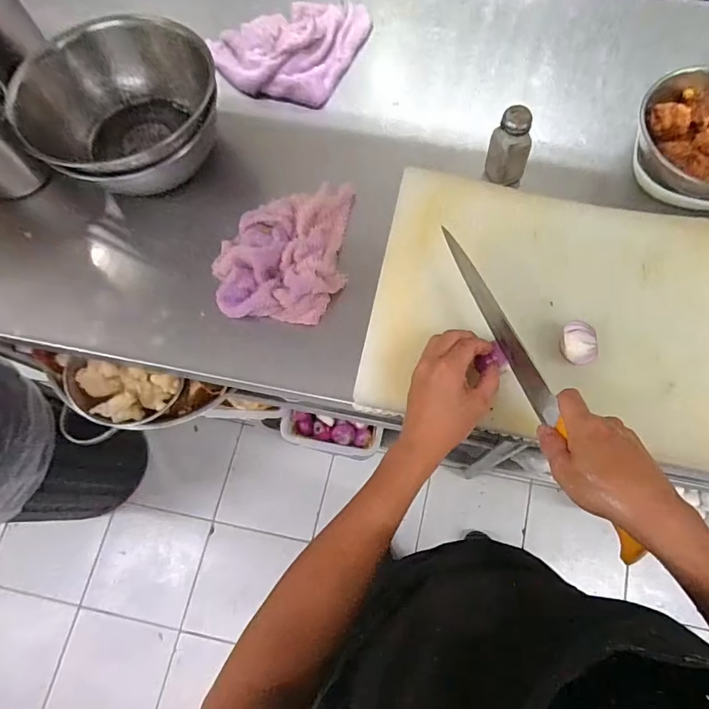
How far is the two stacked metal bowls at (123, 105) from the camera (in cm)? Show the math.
Opposite edges: (4, 104), (217, 104)
Actual size: about 25.7 cm
Apparent size = 217 - 4 = 213 px
Focal length: about 450 px
Distance = focal length * actual size / apparent size = 450 * 25.7 / 213 = 54.3 cm
